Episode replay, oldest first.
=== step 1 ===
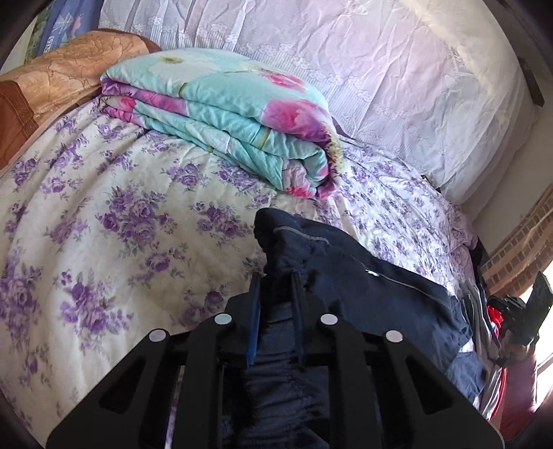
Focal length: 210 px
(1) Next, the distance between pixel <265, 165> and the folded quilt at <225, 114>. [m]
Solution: 0.093m
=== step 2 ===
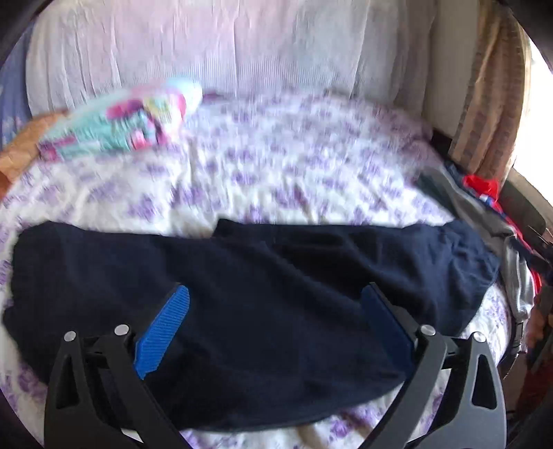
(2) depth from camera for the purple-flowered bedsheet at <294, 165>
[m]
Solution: 0.403m
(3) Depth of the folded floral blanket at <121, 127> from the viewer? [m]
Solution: 0.330m
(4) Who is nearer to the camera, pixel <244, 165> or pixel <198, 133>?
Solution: pixel <244, 165>
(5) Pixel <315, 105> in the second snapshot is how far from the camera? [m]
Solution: 0.653m
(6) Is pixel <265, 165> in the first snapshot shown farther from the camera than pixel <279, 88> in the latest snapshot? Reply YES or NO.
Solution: NO
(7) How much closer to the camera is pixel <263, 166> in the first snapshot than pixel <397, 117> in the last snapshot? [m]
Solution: 0.428m
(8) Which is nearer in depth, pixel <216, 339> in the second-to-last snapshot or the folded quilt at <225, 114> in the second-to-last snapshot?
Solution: pixel <216, 339> in the second-to-last snapshot
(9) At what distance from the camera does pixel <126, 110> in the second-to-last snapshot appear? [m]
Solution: 0.227m
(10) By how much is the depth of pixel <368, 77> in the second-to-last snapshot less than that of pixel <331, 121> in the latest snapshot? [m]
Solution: 0.159m
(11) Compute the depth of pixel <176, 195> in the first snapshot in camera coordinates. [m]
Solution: 0.209m
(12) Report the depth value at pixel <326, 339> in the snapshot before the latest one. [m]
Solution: 0.070m
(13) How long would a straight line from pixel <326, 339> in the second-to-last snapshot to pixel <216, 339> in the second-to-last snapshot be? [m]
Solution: 0.040m
